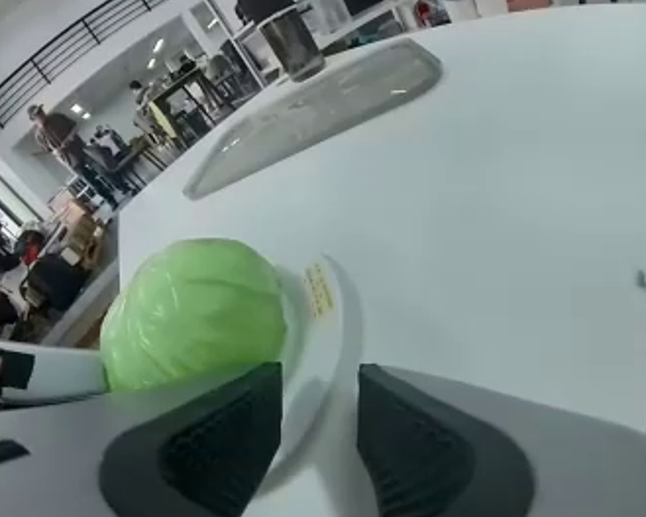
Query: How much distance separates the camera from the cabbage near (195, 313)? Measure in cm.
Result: 12.3 centimetres
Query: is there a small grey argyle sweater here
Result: no
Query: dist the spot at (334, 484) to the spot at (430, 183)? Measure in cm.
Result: 16.0 centimetres
